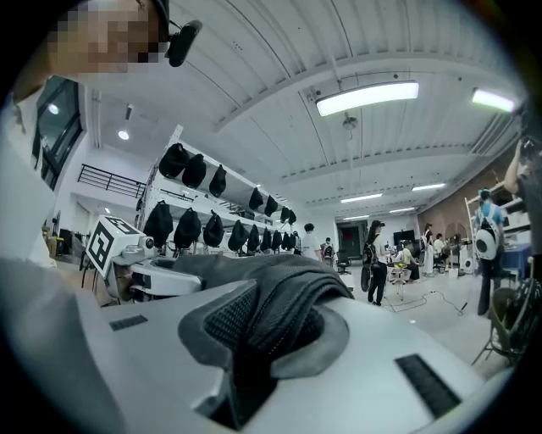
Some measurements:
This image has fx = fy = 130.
**Question:** Does the gap between the lens and point [154, 192] exceed 0.3 meters?
**Answer:** Yes

**Question:** Given point [231, 126] and point [370, 160], return the one closer to the camera.
**Answer:** point [231, 126]

**Question:** From the camera's viewpoint, is point [263, 230] closer in than point [251, 199]?
**Answer:** No

**Question:** Depth of point [189, 125] from the viewer in metres?
**Answer:** 1.52

**Question:** Estimate how far from the lens point [348, 263] is. Report lengths in metres.
**Answer:** 4.56

